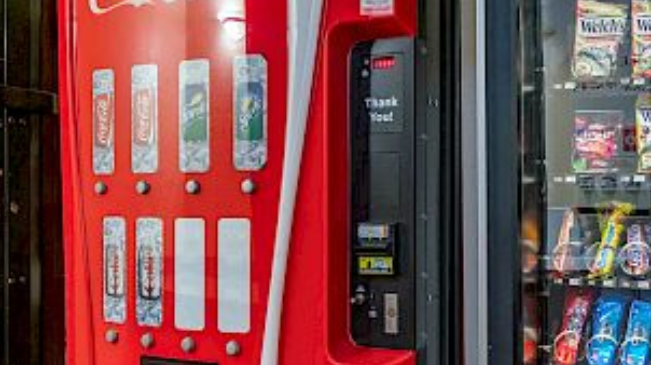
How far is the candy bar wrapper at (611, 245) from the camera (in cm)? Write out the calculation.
Opposite edges: (621, 202), (597, 278)
Real span ≈ 17.3 cm
Apparent span = √((621 - 597)² + (278 - 202)²) = 80 px
Focal length ≈ 820 px
Distance from the camera = focal length · real span / apparent span = 820 · 17.3 / 80 = 177.3 cm
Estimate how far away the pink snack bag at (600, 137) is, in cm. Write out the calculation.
Opposite edges: (596, 110), (596, 172)
Real span ≈ 13.6 cm
Apparent span = 172 - 110 = 62 px
Distance from the camera = focal length · real span / apparent span = 820 · 13.6 / 62 = 179.9 cm
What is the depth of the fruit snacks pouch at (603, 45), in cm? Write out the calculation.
Opposite edges: (603, 1), (596, 82)
Real span ≈ 17.2 cm
Apparent span = √((603 - 596)² + (82 - 1)²) = 81 px
Distance from the camera = focal length · real span / apparent span = 820 · 17.2 / 81 = 174.1 cm
